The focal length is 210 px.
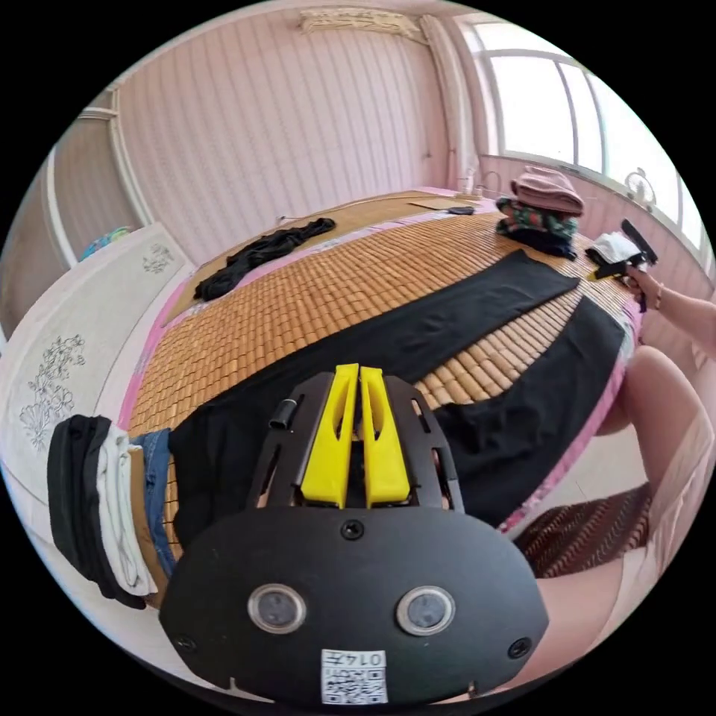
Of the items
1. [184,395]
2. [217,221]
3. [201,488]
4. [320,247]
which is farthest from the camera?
[217,221]

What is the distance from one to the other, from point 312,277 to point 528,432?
2.438 ft

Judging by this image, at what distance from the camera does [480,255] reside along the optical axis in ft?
2.01

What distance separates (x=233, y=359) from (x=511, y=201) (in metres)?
1.19

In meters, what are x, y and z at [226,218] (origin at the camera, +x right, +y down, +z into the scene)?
(-1.195, -1.281, 1.339)

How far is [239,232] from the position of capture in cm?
147.4

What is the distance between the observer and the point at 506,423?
27.4 centimetres

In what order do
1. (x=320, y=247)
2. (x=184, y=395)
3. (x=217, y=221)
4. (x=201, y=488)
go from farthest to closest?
(x=217, y=221) → (x=320, y=247) → (x=184, y=395) → (x=201, y=488)

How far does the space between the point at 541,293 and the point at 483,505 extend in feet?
1.83

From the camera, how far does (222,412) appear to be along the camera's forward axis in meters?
0.38

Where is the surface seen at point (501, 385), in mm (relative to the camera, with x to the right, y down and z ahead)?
(244, 36, 319)

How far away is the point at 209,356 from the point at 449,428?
661 millimetres

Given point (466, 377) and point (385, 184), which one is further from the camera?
point (385, 184)

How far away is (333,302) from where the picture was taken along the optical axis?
1.847 ft

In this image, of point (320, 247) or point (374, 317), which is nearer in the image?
point (374, 317)

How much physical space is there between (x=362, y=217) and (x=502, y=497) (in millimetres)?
1463

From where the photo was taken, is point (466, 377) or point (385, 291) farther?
point (385, 291)

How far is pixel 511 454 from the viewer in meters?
0.24

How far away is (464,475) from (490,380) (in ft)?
0.57

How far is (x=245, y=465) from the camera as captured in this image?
0.982 feet

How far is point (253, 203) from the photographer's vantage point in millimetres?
1351

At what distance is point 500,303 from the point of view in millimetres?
442

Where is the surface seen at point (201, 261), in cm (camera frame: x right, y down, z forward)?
(-150.4, -96.7, 147.5)
